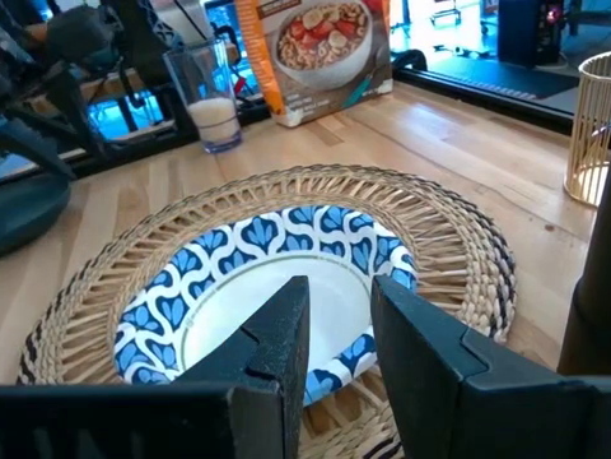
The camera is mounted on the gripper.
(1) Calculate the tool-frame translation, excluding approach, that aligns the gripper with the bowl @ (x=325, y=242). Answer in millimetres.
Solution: right: 4 millimetres; down: 66 millimetres
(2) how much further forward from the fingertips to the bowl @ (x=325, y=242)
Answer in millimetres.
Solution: 199 millimetres
